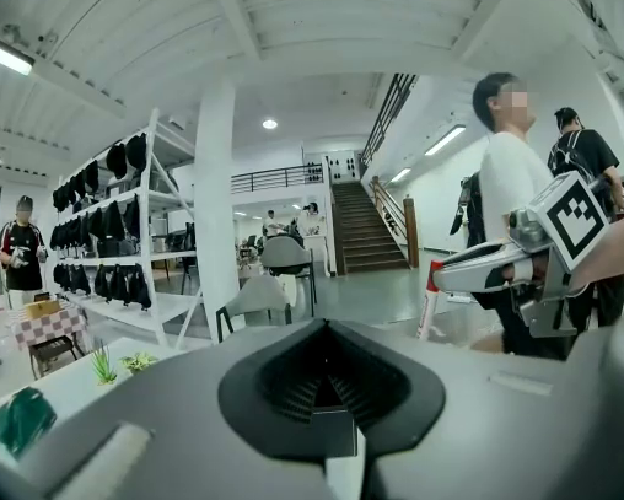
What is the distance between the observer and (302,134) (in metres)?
5.97

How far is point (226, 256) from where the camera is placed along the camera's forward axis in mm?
1405

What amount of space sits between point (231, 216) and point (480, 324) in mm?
2425

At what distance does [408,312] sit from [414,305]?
0.18m

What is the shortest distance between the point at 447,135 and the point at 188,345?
14.174ft

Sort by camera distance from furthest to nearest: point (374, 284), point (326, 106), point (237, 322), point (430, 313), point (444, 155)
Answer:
point (326, 106) > point (444, 155) > point (374, 284) > point (237, 322) > point (430, 313)

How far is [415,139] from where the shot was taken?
287.6 cm

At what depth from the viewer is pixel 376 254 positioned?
11.442ft

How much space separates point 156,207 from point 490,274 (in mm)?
1933

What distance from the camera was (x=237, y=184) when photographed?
6.09m

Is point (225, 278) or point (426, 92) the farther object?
point (426, 92)

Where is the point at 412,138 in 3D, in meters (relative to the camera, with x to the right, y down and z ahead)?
(1.878, -2.094, 2.838)

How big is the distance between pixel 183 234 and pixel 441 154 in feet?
15.60

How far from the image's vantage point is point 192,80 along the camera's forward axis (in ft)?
4.01

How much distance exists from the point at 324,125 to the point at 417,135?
3.98m

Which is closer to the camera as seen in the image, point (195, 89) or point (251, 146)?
point (195, 89)

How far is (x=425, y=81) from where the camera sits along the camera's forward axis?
152.0 cm

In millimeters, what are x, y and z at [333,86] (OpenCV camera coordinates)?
(550, -4652, 4123)

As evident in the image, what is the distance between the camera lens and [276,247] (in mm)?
1605

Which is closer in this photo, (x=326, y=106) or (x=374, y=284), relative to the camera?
(x=374, y=284)

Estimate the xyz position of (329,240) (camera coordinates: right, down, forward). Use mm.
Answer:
(297, -163, 3076)

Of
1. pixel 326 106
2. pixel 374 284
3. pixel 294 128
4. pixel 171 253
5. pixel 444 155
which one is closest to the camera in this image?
pixel 171 253

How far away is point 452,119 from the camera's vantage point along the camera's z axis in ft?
7.18
